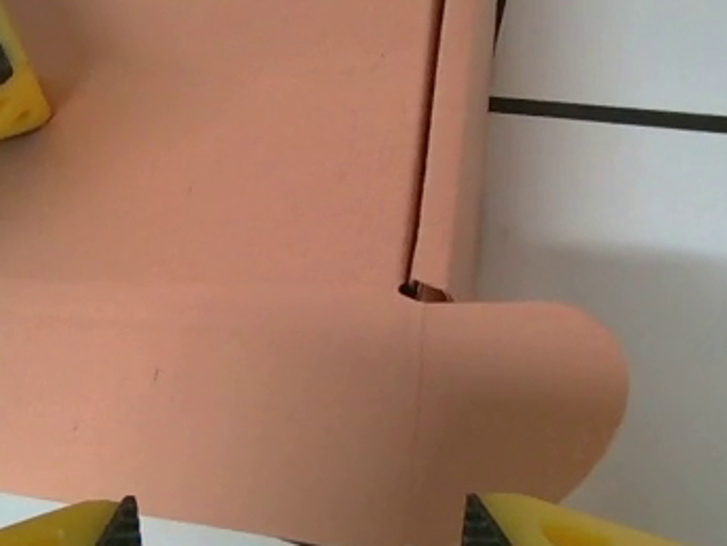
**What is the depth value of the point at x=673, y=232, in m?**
0.169 meters.

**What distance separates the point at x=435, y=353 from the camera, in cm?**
13.4 centimeters.

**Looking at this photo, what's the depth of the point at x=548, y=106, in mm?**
185 millimeters.

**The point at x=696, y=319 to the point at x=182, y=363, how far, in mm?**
96 millimeters.

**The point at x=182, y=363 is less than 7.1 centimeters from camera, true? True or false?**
False.

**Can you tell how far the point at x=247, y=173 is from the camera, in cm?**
15.4 centimeters.

